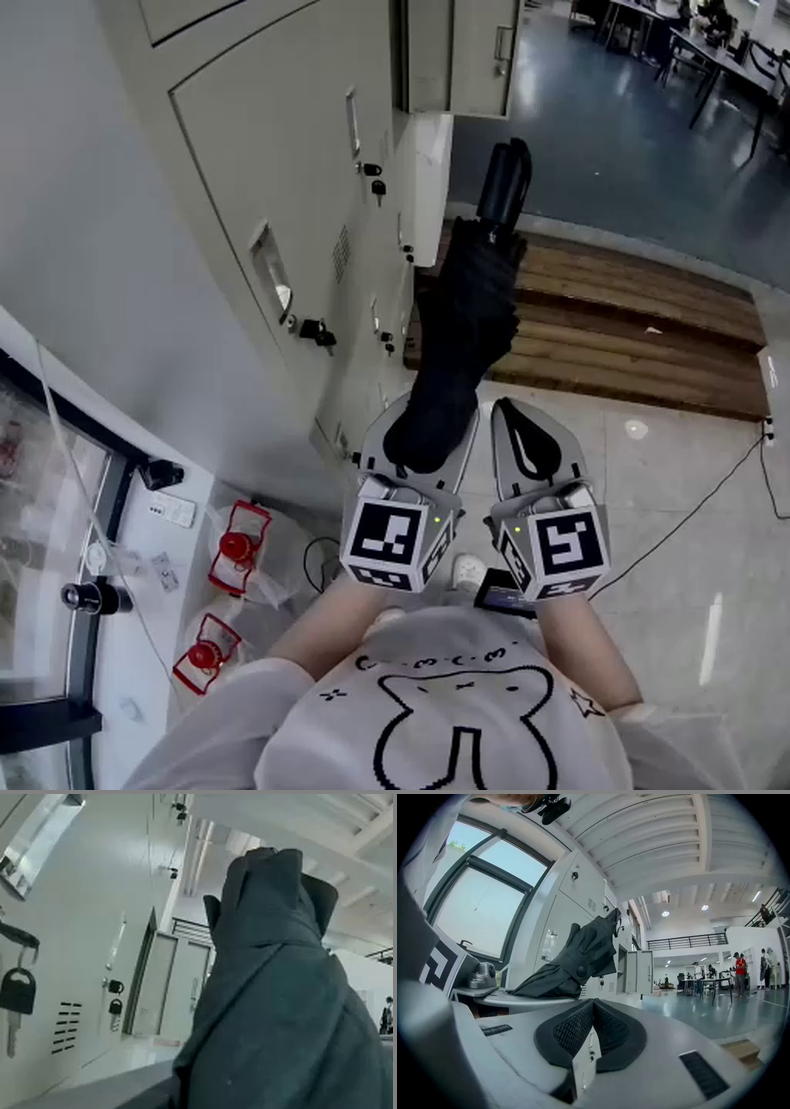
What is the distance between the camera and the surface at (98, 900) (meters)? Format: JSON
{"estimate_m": 0.30}
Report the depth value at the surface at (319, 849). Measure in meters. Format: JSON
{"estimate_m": 1.73}
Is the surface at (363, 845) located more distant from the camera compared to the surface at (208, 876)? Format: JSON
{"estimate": false}
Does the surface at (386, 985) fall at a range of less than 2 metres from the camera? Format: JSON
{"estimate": false}
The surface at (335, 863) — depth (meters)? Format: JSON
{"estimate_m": 1.80}
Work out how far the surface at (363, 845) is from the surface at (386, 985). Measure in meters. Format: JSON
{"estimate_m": 5.02}
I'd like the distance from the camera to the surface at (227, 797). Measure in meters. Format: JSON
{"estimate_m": 1.68}
